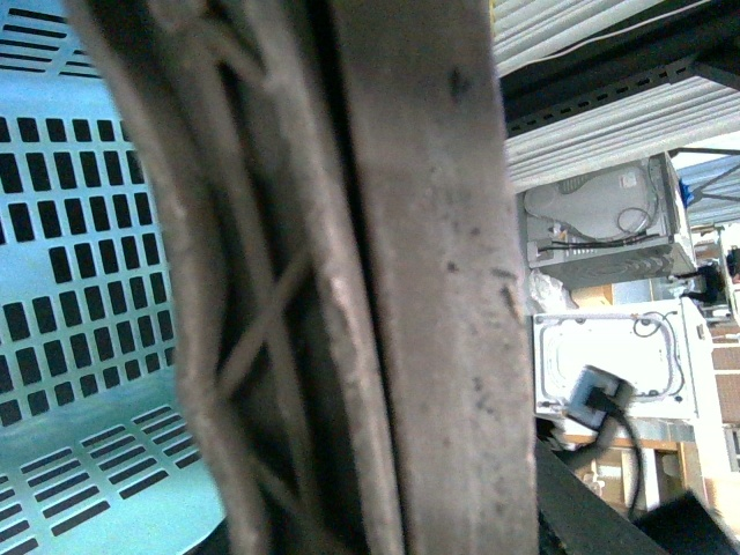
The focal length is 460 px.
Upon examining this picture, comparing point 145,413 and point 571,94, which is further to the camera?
point 571,94

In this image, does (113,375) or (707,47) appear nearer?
(113,375)

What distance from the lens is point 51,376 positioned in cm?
28.8

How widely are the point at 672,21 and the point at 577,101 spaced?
14.0 cm

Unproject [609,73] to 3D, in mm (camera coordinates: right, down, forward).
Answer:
(335, -291, 637)

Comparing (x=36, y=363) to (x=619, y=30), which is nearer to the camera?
(x=36, y=363)

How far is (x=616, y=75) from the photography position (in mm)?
635

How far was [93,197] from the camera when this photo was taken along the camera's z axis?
0.960 feet

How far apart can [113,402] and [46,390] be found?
0.042m

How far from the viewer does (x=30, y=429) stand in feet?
0.915

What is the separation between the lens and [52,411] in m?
0.288

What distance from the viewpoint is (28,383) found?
278mm

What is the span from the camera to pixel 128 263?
1.036 feet

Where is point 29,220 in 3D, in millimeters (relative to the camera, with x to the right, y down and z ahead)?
(-200, -37, 268)

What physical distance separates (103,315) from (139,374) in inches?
1.99

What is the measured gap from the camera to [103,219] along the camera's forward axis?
299 mm

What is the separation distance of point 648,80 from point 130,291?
694 millimetres

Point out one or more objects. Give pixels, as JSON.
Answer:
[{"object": "white machine", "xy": [596, 221]}]
